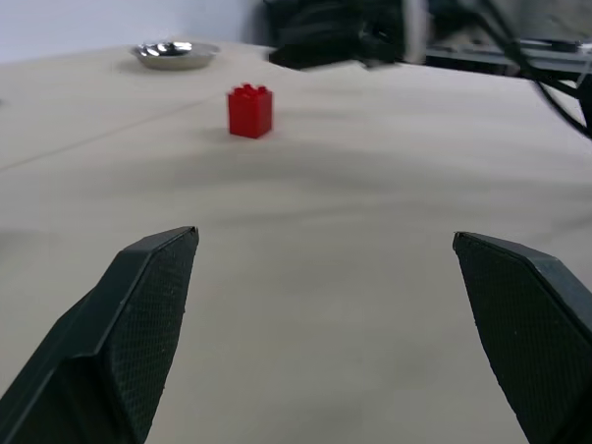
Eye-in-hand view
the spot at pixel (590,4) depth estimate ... 9.1 inches
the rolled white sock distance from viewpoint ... not in this picture
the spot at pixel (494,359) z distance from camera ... 3.2 inches
